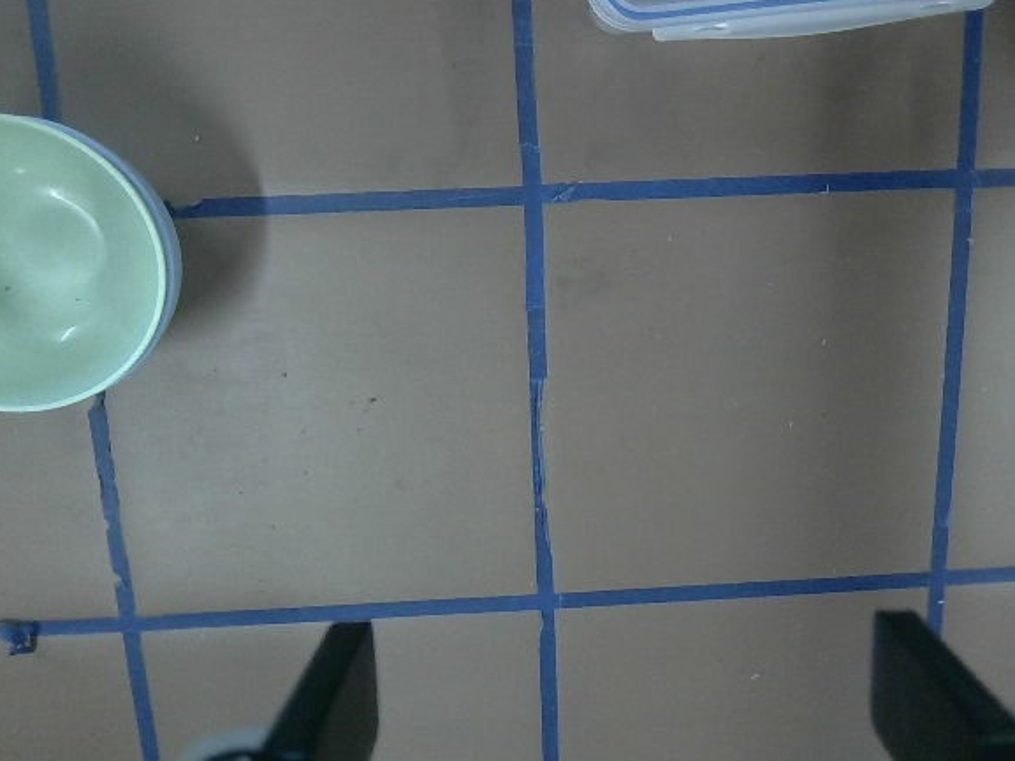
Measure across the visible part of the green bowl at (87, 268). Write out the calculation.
True size ≈ 12.1 cm
Edges: (86, 137), (86, 398)
Size in pixels = 398 − 137 = 261 px
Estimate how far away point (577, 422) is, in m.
0.466
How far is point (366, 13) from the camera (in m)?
0.417
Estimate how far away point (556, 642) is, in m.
0.494
